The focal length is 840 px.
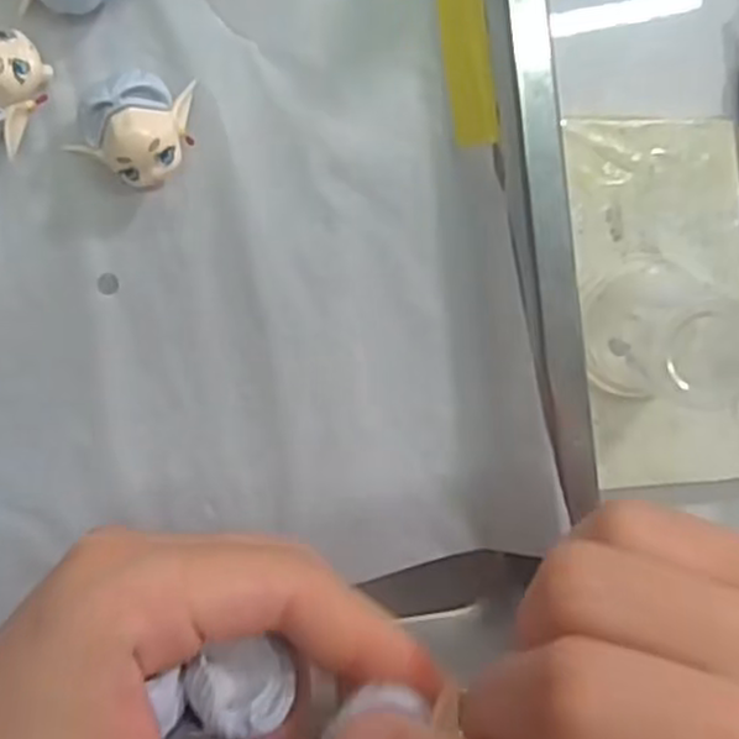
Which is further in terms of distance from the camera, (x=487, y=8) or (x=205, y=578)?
(x=487, y=8)

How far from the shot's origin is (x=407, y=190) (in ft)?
0.755

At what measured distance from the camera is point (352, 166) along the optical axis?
0.225m

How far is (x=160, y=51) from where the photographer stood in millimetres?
210

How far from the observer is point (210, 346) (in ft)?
0.757

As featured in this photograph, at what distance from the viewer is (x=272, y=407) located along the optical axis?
235mm

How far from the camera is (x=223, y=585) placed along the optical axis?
0.165m

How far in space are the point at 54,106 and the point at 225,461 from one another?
0.356 ft

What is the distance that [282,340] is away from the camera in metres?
0.231

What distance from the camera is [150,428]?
233 mm

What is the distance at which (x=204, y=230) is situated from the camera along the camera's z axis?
0.222 metres

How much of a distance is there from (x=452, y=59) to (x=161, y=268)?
0.318ft

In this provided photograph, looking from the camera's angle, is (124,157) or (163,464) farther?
(163,464)

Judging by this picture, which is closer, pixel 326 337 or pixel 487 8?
pixel 487 8

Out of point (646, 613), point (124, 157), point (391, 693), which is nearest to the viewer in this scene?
point (646, 613)

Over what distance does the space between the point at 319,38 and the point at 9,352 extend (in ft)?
0.398

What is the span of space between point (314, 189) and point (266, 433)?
6.9 cm

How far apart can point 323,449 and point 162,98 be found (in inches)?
4.17

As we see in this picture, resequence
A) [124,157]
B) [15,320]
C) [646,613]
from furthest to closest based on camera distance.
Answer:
[15,320] → [124,157] → [646,613]

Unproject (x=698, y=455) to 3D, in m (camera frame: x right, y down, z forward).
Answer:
(0.091, 0.023, 0.252)

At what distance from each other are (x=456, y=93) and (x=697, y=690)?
0.149 meters

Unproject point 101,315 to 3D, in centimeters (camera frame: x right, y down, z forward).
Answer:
(-7.4, -1.5, 22.4)

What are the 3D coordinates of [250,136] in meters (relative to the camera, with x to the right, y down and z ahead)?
(-0.032, -0.062, 0.217)
